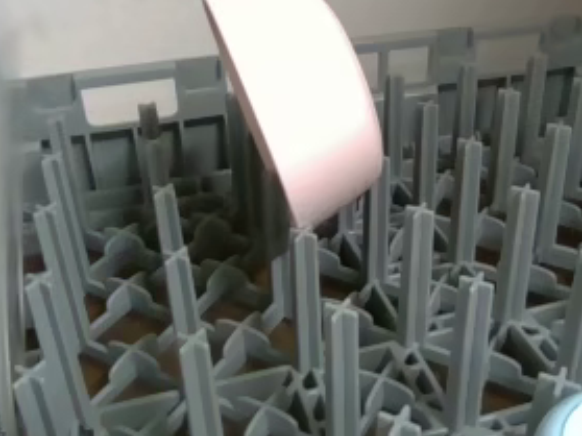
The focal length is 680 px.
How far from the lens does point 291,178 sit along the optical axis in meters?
0.27

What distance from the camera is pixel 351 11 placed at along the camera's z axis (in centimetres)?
60.9

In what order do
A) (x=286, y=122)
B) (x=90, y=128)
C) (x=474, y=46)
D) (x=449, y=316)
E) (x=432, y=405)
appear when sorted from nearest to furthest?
(x=286, y=122)
(x=432, y=405)
(x=449, y=316)
(x=90, y=128)
(x=474, y=46)

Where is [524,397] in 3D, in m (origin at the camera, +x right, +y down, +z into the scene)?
(0.110, 0.084, 0.320)

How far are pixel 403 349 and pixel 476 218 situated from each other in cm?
10.8

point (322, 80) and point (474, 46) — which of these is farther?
point (474, 46)

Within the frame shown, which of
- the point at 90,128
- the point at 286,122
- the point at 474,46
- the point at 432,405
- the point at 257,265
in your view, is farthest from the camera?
the point at 474,46

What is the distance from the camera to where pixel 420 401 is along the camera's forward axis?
310 millimetres

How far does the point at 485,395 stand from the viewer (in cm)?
32.3

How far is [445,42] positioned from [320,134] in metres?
0.26

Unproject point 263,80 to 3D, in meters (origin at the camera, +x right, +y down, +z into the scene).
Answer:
(-0.010, -0.054, 0.262)

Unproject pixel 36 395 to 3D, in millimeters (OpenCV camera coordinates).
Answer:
(-82, 57, 227)

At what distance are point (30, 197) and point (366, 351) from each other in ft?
0.84

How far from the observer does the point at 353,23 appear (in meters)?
0.62

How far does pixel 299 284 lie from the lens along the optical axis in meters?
0.30

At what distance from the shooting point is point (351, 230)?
42.2 centimetres

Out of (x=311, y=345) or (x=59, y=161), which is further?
(x=59, y=161)

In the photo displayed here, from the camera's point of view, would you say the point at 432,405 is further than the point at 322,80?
Yes

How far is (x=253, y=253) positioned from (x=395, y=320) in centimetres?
10.0

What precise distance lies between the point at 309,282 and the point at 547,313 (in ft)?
0.47

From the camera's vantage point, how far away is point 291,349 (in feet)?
1.14

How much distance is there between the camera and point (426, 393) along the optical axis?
319 mm

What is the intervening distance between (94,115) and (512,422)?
33.1 centimetres
